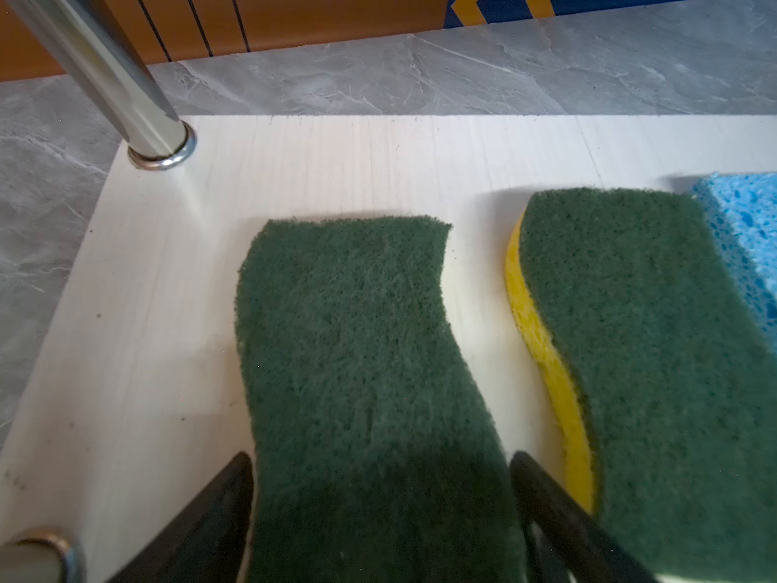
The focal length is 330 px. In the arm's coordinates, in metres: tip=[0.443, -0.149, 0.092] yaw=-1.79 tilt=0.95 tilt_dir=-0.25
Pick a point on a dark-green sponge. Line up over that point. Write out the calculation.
Dark-green sponge: pixel (385, 499)
Going straight down, the gripper lands at: (380, 475)
Error right in the picture ≈ 0.001 m
Error up in the picture ≈ -0.005 m
Picture right, in the arm's axes = (cos(yaw), sin(yaw)) = (cos(-1.79), sin(-1.79)) = (-0.217, -0.976)
Picture up, in the arm's axes = (-sin(yaw), cos(yaw)) = (0.976, -0.217)
Move = error right * picture right + error up * picture up = 0.001 * (-0.217, -0.976) + (-0.005) * (0.976, -0.217) = (-0.005, 0.000) m
Target = tip + move = (0.443, -0.149) + (-0.005, 0.000) = (0.438, -0.149) m
Length of the move = sqrt((-0.005)^2 + 0.000^2) = 0.005 m
Lined up to begin with (within 0.02 m)? 0.005 < 0.02, so yes
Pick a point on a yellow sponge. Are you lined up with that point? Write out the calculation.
Yellow sponge: pixel (580, 478)
Going straight down, the gripper lands at: (380, 475)
Error right in the picture ≈ 0.059 m
Error up in the picture ≈ -0.002 m
Picture right, in the arm's axes = (cos(yaw), sin(yaw)) = (cos(-1.79), sin(-1.79)) = (-0.217, -0.976)
Picture up, in the arm's axes = (-sin(yaw), cos(yaw)) = (0.976, -0.217)
Move = error right * picture right + error up * picture up = 0.059 * (-0.217, -0.976) + (-0.002) * (0.976, -0.217) = (-0.015, -0.057) m
Target = tip + move = (0.443, -0.149) + (-0.015, -0.057) = (0.428, -0.206) m
Length of the move = sqrt((-0.015)^2 + (-0.057)^2) = 0.059 m
Lined up (within 0.02 m)? 0.059 >= 0.02, so no
